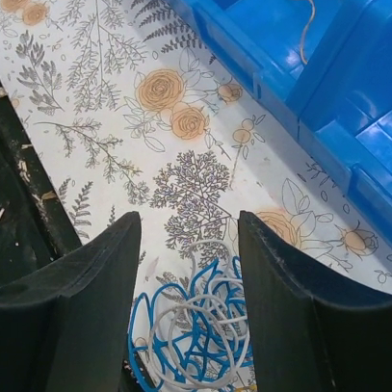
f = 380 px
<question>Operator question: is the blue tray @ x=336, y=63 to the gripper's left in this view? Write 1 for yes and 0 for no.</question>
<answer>0</answer>
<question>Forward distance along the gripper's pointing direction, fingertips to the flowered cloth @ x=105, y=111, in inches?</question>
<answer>Still 6.2in.</answer>
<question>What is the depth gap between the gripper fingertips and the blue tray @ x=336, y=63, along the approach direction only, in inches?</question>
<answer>2.9in more.</answer>
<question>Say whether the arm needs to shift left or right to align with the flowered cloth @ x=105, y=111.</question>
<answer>Left, as far as I can tell.</answer>
